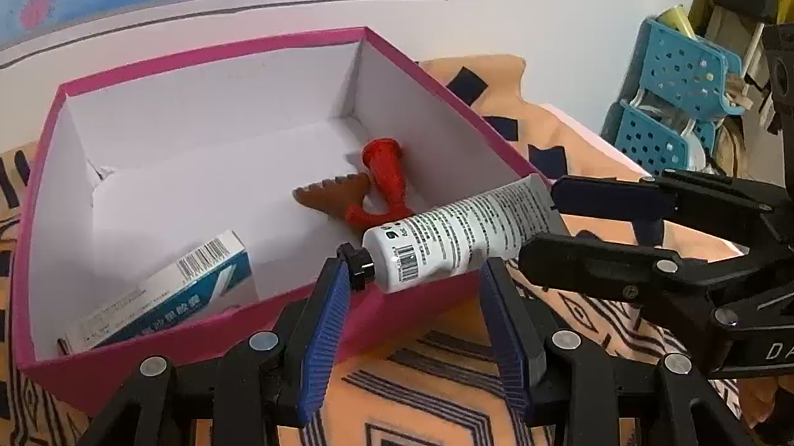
Query: quick one: does the pink box at (155, 156) move right or left to get to the white tube?
Result: right
Query: Is the white tube wider than 1.2 cm in width?
Result: yes
Query: The white tube stays put; to reach it, must the pink box at (155, 156) move farther from the camera or closer to it?
Result: closer
